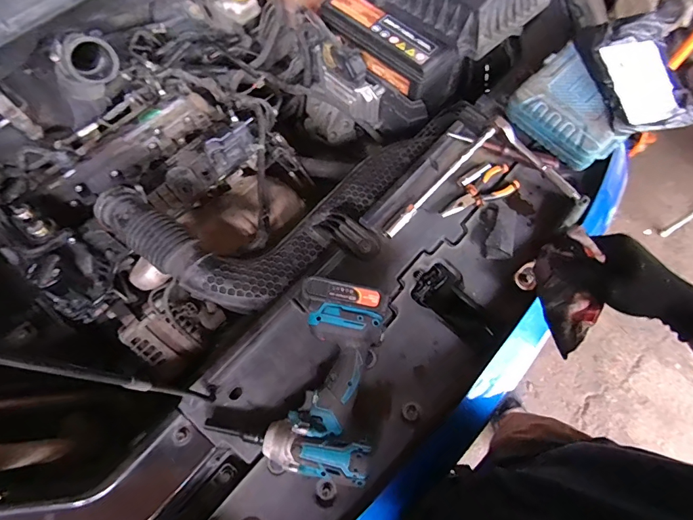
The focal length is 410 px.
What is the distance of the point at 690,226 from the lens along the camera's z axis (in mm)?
1593

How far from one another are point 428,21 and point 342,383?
2.111 feet

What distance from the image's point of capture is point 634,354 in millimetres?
1307

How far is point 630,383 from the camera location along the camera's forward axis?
4.230 ft

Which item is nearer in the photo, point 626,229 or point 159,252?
point 159,252

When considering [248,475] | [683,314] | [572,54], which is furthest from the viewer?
[572,54]

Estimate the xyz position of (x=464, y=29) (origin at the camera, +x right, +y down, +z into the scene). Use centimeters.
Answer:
(20.7, -39.9, 69.3)

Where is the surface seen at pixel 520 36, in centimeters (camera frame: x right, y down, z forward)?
(33.2, -42.6, 75.1)

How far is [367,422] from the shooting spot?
54.3 centimetres

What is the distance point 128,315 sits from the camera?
0.76 meters

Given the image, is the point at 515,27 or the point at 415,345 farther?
the point at 515,27

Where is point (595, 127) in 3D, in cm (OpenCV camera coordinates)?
(40.7, -21.5, 63.0)

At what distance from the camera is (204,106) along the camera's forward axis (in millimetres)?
869

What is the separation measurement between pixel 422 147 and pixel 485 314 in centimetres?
31.5

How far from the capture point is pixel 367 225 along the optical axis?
24.71 inches

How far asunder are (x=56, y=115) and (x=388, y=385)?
90.9 cm

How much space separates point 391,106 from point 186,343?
23.32 inches

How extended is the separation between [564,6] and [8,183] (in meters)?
1.20

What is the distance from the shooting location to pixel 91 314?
29.03 inches

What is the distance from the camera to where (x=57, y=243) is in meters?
0.70

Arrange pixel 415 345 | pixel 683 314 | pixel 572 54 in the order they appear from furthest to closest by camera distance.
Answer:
pixel 572 54 → pixel 415 345 → pixel 683 314

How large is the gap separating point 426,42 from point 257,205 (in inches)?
17.03

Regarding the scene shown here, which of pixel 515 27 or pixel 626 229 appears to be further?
pixel 626 229
